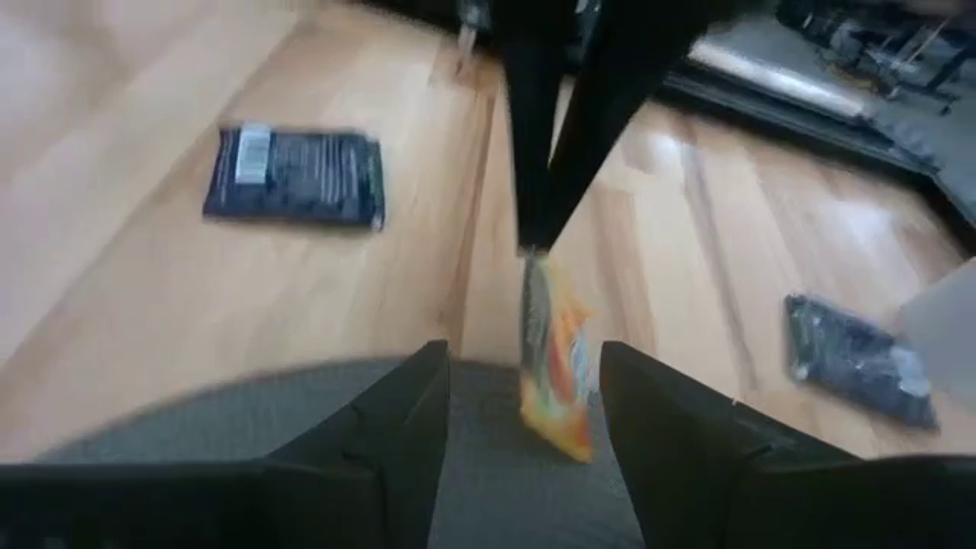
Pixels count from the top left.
- required lateral move for the orange tea packet located at (554,311): right
- fingertip approach offset of the dark sachet located at (293,176) (inches): 5.0
- the dark sachet located at (293,176) lateral side vs the fingertips: left
- wrist image vertical delta from the gripper's centerline to the dark sachet located at (293,176) (inches; count down as positive): -0.8
- fingers to the orange tea packet located at (554,311) forward along the gripper's axis (inches): 1.7
